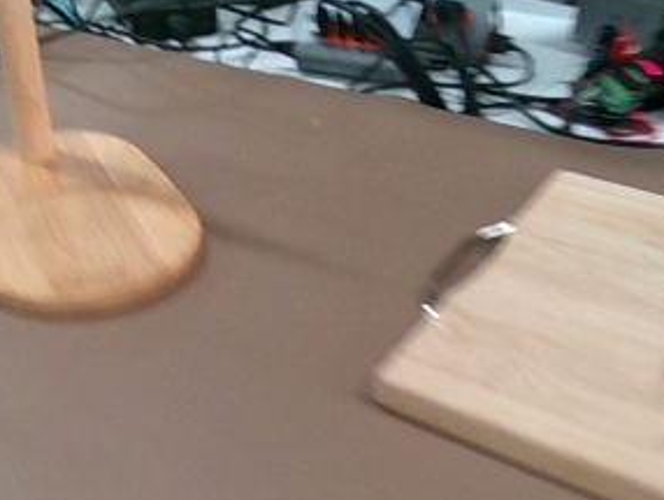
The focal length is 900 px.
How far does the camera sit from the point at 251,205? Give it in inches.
About 22.4 in
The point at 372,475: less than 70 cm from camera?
Yes
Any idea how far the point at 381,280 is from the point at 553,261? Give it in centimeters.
About 9.0 cm
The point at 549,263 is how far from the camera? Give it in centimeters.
About 48.8 cm
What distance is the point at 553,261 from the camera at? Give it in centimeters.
About 49.1 cm
